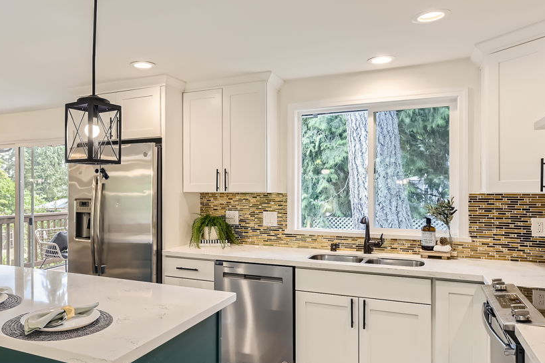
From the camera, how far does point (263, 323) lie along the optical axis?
330 cm

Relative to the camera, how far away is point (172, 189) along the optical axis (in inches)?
147

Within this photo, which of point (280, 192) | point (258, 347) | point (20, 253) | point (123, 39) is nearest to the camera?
point (123, 39)

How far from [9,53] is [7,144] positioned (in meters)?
2.79

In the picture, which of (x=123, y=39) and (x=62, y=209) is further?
(x=62, y=209)

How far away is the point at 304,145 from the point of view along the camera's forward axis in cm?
404

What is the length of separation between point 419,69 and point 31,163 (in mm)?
4341

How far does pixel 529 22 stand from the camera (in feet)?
9.20

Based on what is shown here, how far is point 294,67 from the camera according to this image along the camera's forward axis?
3.56 metres

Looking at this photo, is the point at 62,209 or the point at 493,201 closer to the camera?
the point at 493,201

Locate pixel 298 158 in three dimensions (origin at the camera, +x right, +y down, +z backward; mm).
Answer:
(190, -195, -3996)

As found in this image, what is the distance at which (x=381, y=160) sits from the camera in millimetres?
3860

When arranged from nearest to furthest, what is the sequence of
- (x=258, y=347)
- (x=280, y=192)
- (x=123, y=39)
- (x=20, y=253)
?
1. (x=123, y=39)
2. (x=258, y=347)
3. (x=280, y=192)
4. (x=20, y=253)

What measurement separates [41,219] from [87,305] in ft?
13.5

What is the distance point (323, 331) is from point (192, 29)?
7.12 ft

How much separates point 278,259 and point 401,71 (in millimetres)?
1732

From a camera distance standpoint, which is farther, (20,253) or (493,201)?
(20,253)

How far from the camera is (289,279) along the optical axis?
3.24 metres

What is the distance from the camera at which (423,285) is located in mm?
2963

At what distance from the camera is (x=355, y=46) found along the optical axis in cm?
311

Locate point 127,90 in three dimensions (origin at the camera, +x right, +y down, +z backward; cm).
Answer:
(-125, -78, -372)

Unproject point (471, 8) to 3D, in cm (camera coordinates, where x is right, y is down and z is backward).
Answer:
(99, -90, -259)

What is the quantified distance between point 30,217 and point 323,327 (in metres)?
3.89
